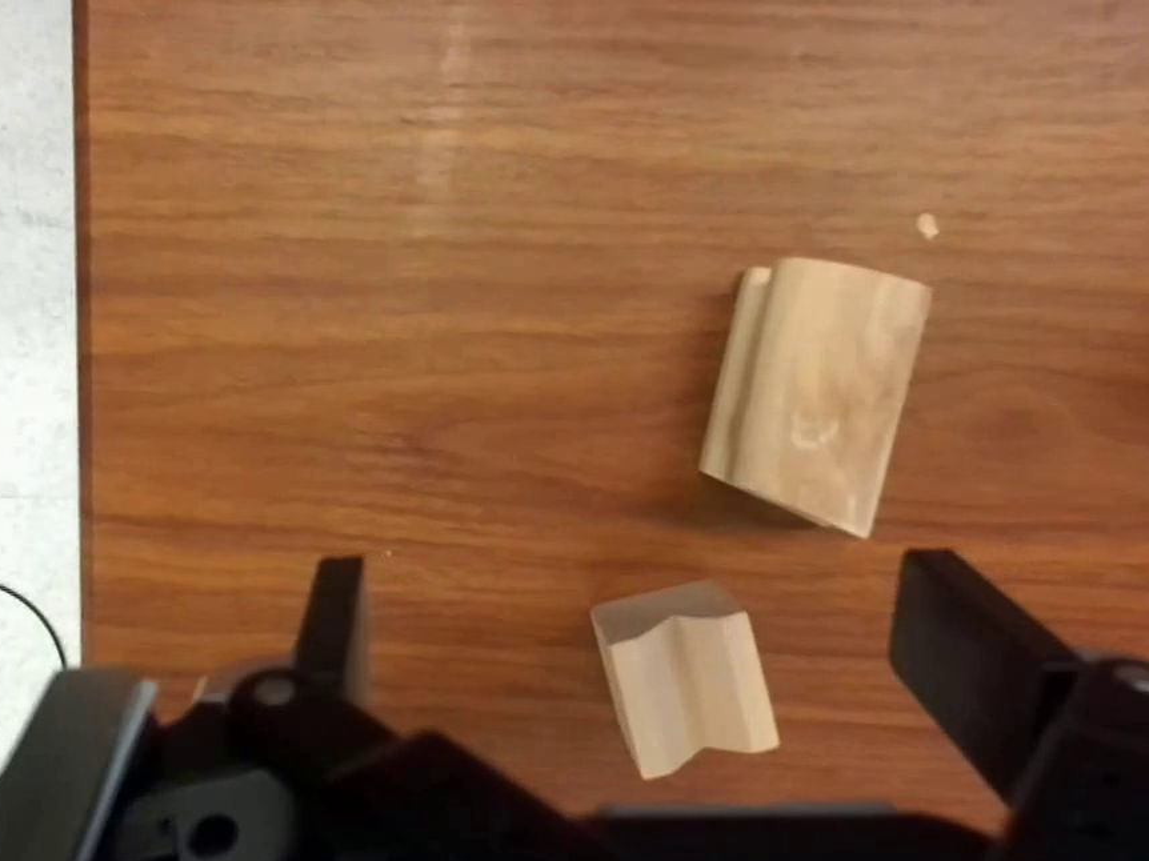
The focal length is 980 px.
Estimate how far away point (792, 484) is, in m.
0.19
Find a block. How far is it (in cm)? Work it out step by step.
Location: (828, 317)
Edge pixels: (781, 505), (843, 264)
Span in pixels = sqrt((843 - 781)^2 + (505 - 264)^2) = 249 px
Real span ≈ 4.8 cm
Distance from the camera = focal length * real span / span in pixels = 980 * 4.8 / 249 = 18.9 cm
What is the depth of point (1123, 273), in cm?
21.7
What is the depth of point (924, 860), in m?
0.09
